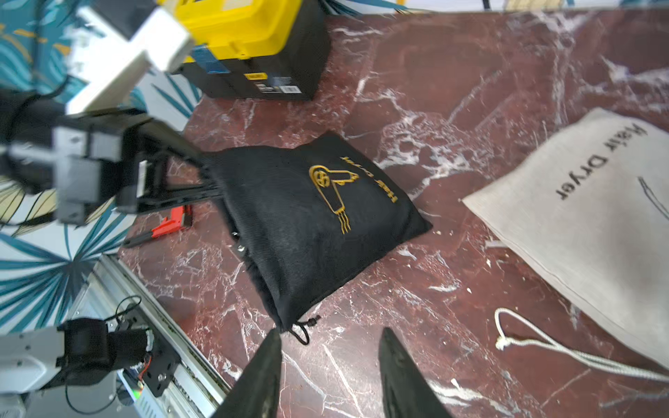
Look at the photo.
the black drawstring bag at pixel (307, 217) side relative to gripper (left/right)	Left
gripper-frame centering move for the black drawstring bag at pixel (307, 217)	Left by 1 in and down by 1 in
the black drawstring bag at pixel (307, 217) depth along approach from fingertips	5 in
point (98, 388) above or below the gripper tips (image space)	Below
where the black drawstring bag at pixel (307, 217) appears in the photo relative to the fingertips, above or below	Above
